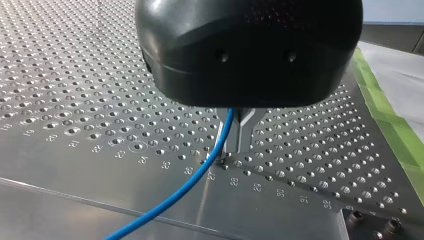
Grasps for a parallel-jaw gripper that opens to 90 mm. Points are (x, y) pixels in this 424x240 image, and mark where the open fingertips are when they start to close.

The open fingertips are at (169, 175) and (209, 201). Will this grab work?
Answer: Yes

